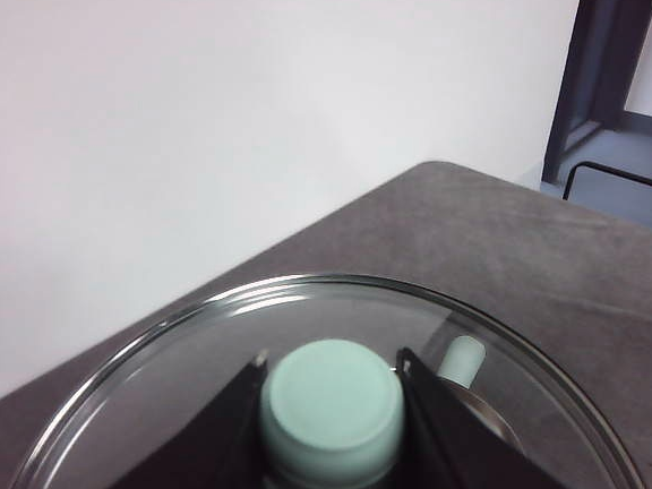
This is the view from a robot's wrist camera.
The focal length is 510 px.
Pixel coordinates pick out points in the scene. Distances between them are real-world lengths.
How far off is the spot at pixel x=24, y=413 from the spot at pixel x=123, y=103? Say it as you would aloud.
thirty-four centimetres
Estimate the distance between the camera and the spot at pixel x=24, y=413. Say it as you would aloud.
fifty-five centimetres
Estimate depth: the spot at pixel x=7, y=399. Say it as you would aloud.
fifty-six centimetres
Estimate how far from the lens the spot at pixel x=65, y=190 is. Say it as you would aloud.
fifty-three centimetres
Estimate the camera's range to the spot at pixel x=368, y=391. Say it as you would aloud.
ten centimetres
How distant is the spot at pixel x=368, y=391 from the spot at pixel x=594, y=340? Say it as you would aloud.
sixty-one centimetres
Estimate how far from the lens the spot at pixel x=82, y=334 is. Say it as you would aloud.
sixty-one centimetres
